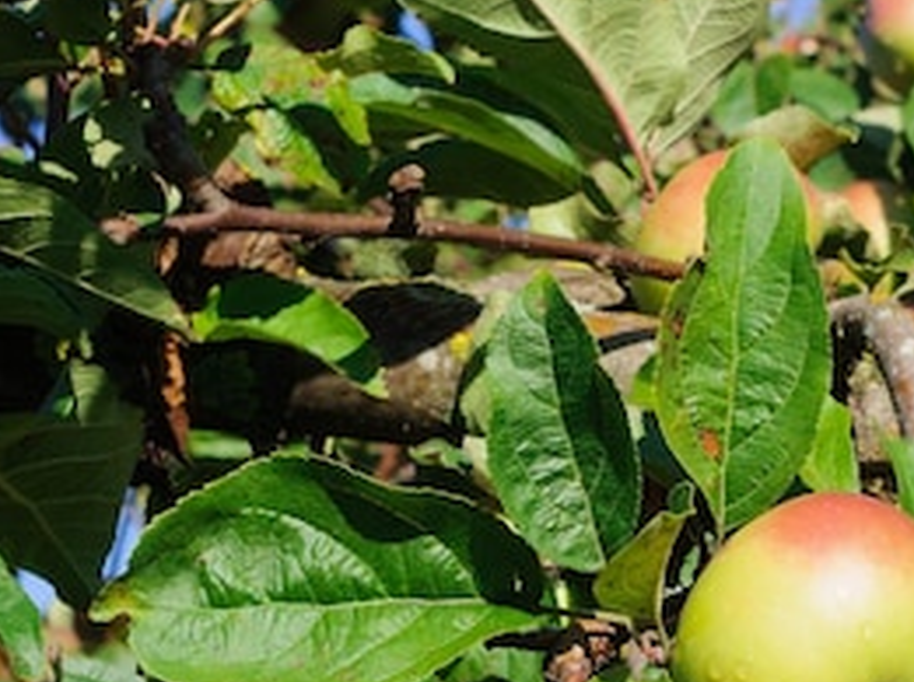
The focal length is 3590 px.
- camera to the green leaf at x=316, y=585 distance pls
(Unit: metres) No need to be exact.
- Its depth is about 0.80 metres.
